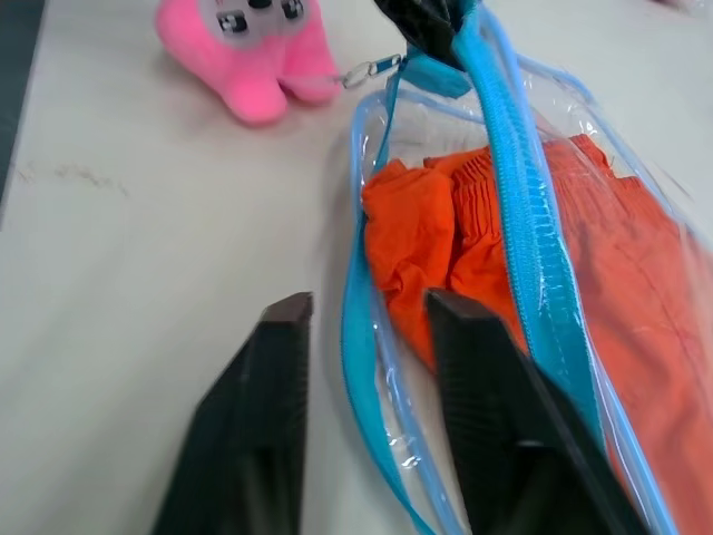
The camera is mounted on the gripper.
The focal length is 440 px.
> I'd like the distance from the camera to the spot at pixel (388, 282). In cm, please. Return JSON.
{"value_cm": 15.1}
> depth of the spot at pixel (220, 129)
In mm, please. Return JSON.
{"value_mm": 226}
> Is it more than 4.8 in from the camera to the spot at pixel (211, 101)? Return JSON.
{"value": true}
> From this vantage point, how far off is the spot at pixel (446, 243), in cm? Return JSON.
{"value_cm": 15.3}
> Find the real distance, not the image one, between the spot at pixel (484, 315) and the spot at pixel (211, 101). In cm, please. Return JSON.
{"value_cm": 21.2}
